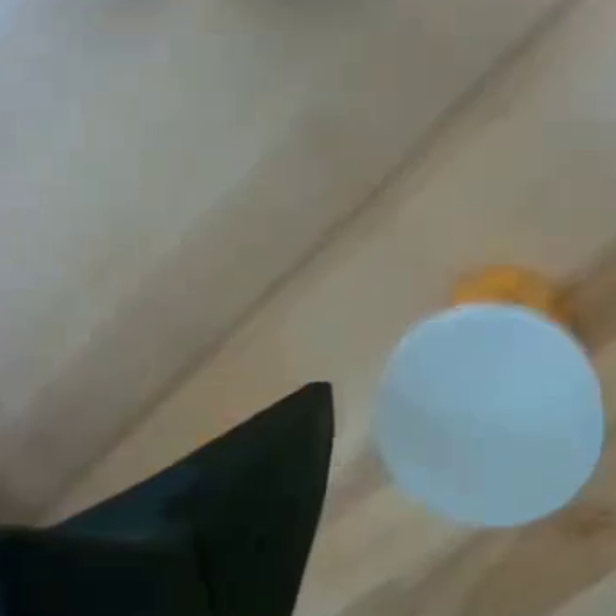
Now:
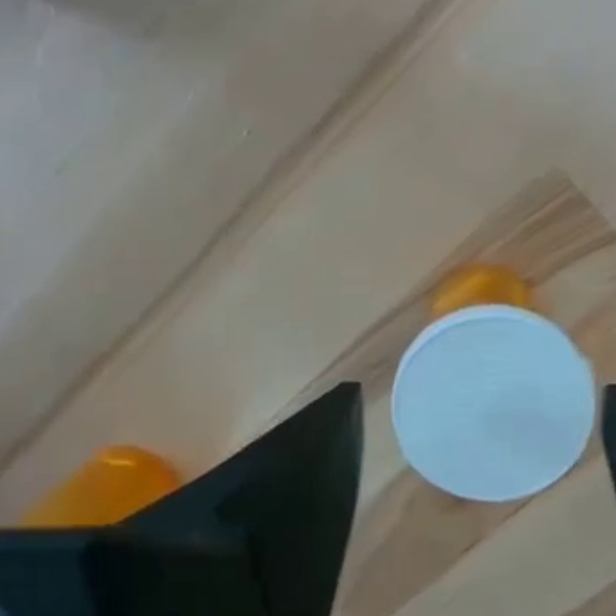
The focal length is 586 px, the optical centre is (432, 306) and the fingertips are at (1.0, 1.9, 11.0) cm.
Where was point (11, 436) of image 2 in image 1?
[114, 423]
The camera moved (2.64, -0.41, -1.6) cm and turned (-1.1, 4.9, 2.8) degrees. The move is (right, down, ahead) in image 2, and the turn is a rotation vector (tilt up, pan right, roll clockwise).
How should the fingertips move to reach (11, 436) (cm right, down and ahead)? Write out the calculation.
Match in image 1: (114, 423)
Lens distortion: small
With the camera's turn undone = (114, 423) rotated by (1.1, -4.9, -2.8) degrees = (54, 434)
Shift in x = 54 − 11 = 43 px
Pixels from centre = 54 − 432 = -378 px
Depth = (focal length × move right − pixels from centre × move ahead) / shift = (586 × 2.64 − (-378) × (-1.6)) / 43 = (1547.04 − 604.8) / 43 = 942.24 / 43 = 21.9 cm
Right of the camera ≈ -15.9 cm
Down from the camera ≈ 5.0 cm
Offset = (right, down, depth) − fingertips = (-15.9, 5.0, 21.9) − (1.0, 1.9, 11.0) = (-16.9, 3.1, 10.9) cm
Between the fingers? no
